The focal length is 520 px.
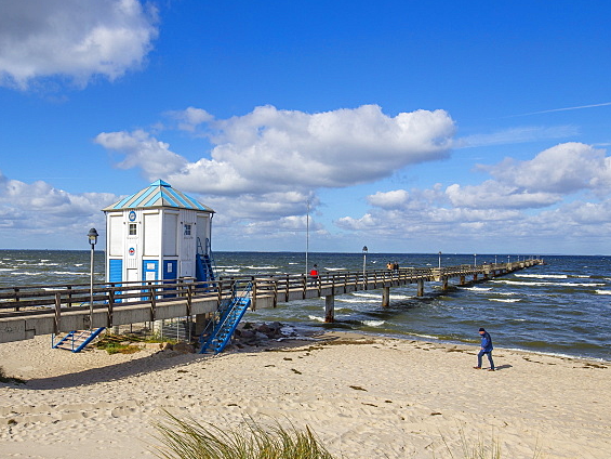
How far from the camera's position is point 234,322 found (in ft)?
60.5

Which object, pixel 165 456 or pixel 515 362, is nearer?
pixel 165 456

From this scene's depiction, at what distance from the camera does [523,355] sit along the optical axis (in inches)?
772

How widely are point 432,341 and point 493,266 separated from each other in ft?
177

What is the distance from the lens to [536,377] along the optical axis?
1599cm

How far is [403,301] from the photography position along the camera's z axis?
40.1 metres

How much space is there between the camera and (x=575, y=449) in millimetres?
9382

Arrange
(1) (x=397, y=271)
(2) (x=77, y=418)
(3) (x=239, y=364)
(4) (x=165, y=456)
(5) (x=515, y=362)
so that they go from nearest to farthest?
(4) (x=165, y=456), (2) (x=77, y=418), (3) (x=239, y=364), (5) (x=515, y=362), (1) (x=397, y=271)

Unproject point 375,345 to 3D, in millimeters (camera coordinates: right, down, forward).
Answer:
(2696, 4658, 20551)

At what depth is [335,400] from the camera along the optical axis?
11.2m

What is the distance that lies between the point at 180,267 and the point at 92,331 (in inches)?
156

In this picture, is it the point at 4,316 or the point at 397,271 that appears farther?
the point at 397,271

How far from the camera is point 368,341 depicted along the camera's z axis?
2171cm

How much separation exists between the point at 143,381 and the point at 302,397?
409 centimetres

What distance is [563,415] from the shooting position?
11.9 meters

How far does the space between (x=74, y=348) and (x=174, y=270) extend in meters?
4.47

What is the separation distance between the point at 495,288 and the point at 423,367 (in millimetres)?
40607

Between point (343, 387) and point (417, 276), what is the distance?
1236 inches

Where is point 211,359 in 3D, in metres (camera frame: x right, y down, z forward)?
(-2.98, 4.13, 15.73)

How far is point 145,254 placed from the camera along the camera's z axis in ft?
60.4

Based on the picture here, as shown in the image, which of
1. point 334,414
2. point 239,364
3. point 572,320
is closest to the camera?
point 334,414

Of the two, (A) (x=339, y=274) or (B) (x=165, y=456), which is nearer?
(B) (x=165, y=456)

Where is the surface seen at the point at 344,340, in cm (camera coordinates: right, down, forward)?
(157, 475, 2184)
